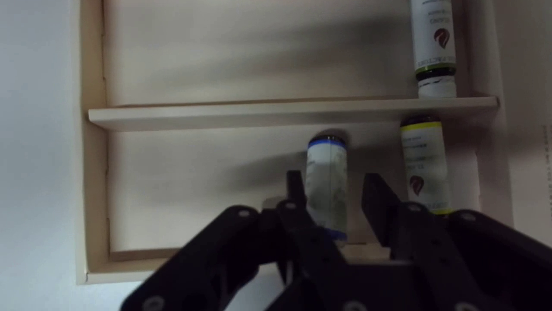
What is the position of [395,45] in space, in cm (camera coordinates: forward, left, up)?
(21.9, -8.1, 7.7)

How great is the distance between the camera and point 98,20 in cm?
19.8

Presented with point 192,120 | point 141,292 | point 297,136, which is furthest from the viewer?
point 297,136

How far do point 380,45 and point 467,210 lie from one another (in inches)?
5.39

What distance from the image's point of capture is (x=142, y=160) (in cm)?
20.0

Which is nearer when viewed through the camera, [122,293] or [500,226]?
[500,226]

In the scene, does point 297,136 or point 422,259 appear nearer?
point 422,259

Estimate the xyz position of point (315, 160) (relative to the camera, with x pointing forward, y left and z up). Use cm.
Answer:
(18.6, -2.2, -0.2)

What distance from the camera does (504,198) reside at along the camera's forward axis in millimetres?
198

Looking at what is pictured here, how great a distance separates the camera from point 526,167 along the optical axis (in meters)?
0.196

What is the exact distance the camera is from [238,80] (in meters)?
0.208

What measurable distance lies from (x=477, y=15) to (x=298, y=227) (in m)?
0.205

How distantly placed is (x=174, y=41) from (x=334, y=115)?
0.375 feet

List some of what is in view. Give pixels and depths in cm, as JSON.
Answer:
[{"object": "blue-banded bottle", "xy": [327, 168], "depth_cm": 18.2}]

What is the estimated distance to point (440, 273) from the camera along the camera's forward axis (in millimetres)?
82

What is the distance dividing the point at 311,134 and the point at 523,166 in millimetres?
132

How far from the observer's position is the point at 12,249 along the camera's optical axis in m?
0.190

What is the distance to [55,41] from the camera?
200 millimetres
